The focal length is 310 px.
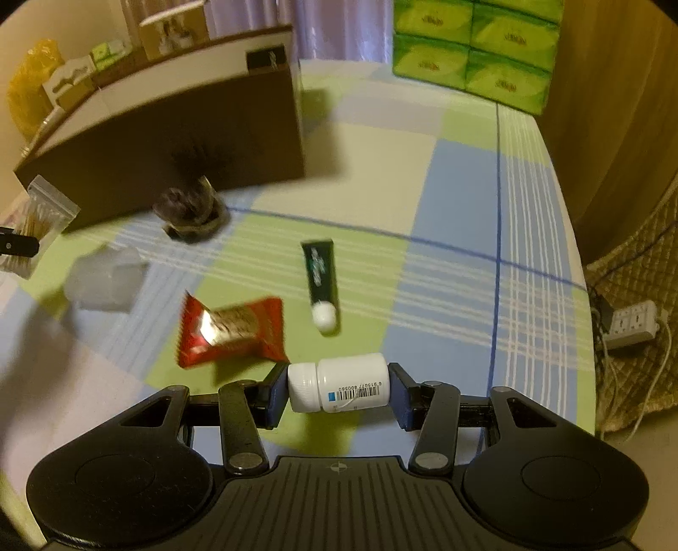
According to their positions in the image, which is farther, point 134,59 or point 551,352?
point 134,59

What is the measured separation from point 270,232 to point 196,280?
0.074 m

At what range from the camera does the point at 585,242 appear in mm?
635

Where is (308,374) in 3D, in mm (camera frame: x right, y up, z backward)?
(-12, -33, -128)

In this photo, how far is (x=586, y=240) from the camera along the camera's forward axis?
0.631 m

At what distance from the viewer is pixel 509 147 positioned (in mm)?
322

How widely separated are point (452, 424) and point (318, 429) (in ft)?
0.391

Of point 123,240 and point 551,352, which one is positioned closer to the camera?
point 551,352

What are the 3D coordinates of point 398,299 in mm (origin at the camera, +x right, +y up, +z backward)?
(42, -4, -220)

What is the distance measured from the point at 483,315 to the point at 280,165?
8.63 inches

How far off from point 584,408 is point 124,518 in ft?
0.819

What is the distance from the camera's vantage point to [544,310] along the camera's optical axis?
206 millimetres

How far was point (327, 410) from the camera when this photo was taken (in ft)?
0.418

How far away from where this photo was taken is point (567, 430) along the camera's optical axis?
5.7cm

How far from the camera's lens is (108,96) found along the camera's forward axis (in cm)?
34.5

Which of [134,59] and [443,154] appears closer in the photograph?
[443,154]

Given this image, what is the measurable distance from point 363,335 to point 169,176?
238mm

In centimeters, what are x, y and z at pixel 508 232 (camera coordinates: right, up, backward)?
(15.0, 5.4, -24.8)

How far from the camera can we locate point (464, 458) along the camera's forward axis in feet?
0.491

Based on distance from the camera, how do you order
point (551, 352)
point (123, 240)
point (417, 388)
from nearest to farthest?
point (417, 388), point (551, 352), point (123, 240)

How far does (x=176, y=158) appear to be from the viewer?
24.9cm

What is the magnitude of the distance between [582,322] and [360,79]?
1.569 feet

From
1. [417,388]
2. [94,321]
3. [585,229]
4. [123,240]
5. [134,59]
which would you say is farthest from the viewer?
[134,59]
